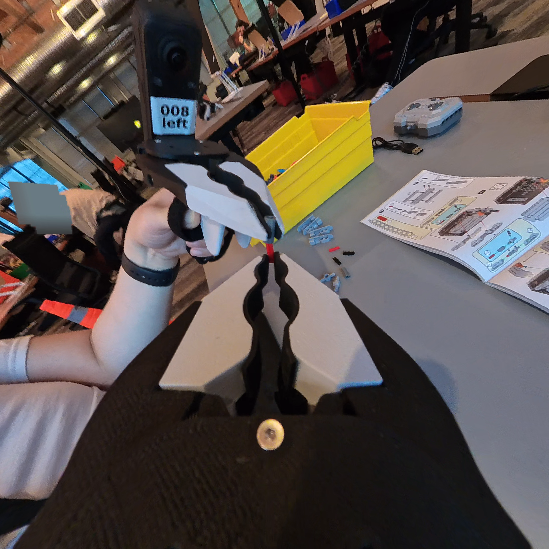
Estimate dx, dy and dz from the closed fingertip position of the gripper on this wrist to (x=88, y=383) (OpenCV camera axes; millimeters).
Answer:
(-251, 161, 159)

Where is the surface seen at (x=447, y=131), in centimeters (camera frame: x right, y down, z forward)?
(28.8, -23.7, 38.3)

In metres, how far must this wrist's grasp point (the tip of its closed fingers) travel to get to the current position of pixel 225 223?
0.036

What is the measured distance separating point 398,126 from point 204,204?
457 millimetres

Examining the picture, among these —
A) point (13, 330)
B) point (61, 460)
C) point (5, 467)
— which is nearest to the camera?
point (5, 467)

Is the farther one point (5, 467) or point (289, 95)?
point (289, 95)

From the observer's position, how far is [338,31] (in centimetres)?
213.0

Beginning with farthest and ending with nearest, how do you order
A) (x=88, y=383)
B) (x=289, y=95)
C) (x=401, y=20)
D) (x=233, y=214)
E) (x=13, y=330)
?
1. (x=289, y=95)
2. (x=401, y=20)
3. (x=13, y=330)
4. (x=88, y=383)
5. (x=233, y=214)

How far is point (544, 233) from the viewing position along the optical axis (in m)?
0.218

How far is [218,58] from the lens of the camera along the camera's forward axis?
59.63 inches

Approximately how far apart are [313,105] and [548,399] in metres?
0.569

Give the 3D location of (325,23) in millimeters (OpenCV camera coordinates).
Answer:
(458, -2260, 2077)

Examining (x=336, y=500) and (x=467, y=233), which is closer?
(x=336, y=500)

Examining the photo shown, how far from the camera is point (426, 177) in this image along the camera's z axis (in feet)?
1.133

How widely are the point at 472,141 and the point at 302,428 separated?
47.1cm

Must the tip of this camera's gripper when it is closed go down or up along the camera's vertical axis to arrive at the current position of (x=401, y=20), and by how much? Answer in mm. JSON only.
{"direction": "up", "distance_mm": 2027}

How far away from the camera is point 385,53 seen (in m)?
2.337

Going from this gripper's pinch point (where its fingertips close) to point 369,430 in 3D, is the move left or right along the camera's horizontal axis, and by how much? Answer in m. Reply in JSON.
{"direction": "right", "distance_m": 0.022}

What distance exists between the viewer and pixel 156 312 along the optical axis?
30.0 centimetres

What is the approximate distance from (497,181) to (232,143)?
1540 mm

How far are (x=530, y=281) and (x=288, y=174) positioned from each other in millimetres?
316

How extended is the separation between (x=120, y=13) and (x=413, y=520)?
760.6 centimetres

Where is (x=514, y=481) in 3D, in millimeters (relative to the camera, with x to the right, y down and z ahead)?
(154, 133, 148)

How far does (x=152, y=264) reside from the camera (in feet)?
0.841

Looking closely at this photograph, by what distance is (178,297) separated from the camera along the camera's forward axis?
1944mm

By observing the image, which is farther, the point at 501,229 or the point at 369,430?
the point at 501,229

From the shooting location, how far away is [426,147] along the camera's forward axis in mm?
386
